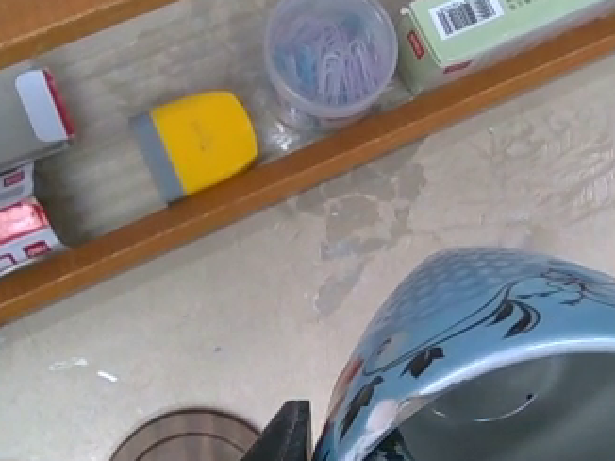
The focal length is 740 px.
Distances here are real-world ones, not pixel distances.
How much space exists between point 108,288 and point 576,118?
26.0 cm

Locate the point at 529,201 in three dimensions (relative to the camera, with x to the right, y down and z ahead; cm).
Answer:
(11.8, -1.5, 38.3)

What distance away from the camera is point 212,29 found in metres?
0.391

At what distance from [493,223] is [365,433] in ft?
0.964

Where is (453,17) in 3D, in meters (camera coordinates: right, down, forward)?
(0.067, -0.096, 0.337)

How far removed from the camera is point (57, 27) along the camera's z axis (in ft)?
0.720

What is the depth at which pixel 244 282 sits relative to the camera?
36.9cm

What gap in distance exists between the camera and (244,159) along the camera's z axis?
35.8 centimetres

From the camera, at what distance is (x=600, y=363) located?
16.5 centimetres

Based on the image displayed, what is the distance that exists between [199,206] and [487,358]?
10.44 inches

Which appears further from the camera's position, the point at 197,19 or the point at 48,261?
the point at 197,19

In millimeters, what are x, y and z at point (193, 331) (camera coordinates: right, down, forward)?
(-55, 50, 364)

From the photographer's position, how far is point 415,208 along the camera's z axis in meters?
0.380

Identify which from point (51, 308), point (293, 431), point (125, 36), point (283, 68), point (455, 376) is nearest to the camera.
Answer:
point (455, 376)

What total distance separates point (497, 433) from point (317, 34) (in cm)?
22.7

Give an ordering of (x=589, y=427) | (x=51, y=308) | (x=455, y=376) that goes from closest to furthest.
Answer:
(x=455, y=376), (x=589, y=427), (x=51, y=308)

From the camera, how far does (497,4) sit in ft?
1.110

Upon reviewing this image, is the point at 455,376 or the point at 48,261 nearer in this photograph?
the point at 455,376

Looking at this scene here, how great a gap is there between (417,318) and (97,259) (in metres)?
0.244

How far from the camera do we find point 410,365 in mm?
106

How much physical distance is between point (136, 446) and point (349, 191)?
162 millimetres

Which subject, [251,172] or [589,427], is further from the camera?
[251,172]

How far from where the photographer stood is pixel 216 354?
0.362m
